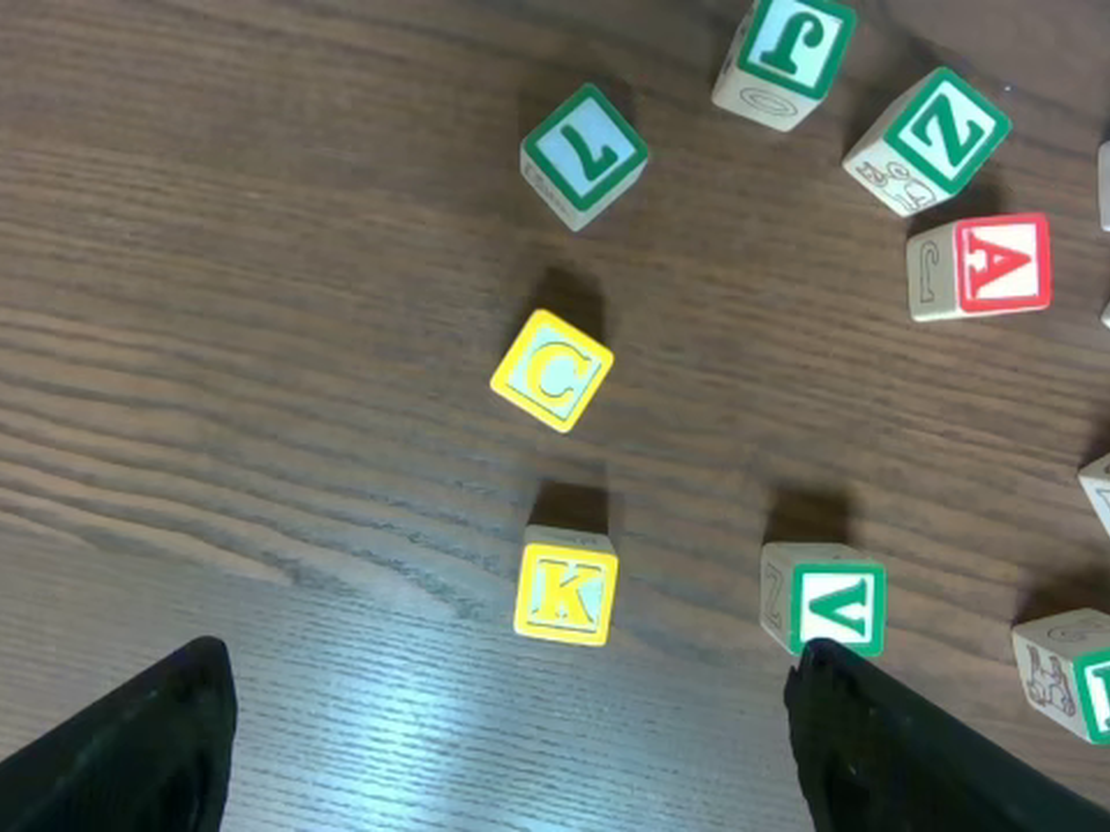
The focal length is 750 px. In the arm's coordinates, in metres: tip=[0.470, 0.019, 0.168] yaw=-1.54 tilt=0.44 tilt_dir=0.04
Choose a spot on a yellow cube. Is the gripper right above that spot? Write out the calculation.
Yellow cube: pixel (558, 361)
Where the gripper would land: (504, 504)
Gap right in the picture ≈ 0.017 m
Gap up in the picture ≈ 0.049 m
Picture right, in the arm's axes = (cos(yaw), sin(yaw)) = (cos(-1.54), sin(-1.54)) = (0.031, -1.000)
Picture up, in the arm's axes = (-sin(yaw), cos(yaw)) = (1.000, 0.031)
Move = gap right * picture right + gap up * picture up = 0.017 * (0.031, -1.000) + 0.049 * (1.000, 0.031) = (0.050, -0.015) m
New position = tip + move = (0.470, 0.019) + (0.050, -0.015) = (0.520, 0.004) m
Distance to move = sqrt(0.050^2 + (-0.015)^2) = 0.052 m
Lined up (within 0.02 m)? 0.052 >= 0.02, so no
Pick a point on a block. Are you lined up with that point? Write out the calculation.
Block: pixel (919, 158)
Where the gripper would land: (504, 504)
Gap right in the picture ≈ 0.129 m
Gap up in the picture ≈ 0.112 m
Picture right, in the arm's axes = (cos(yaw), sin(yaw)) = (cos(-1.54), sin(-1.54)) = (0.031, -1.000)
Picture up, in the arm's axes = (-sin(yaw), cos(yaw)) = (1.000, 0.031)
Move = gap right * picture right + gap up * picture up = 0.129 * (0.031, -1.000) + 0.112 * (1.000, 0.031) = (0.116, -0.126) m
New position = tip + move = (0.470, 0.019) + (0.116, -0.126) = (0.586, -0.107) m
Distance to move = sqrt(0.116^2 + (-0.126)^2) = 0.171 m
Lined up (within 0.02 m)? 0.171 >= 0.02, so no
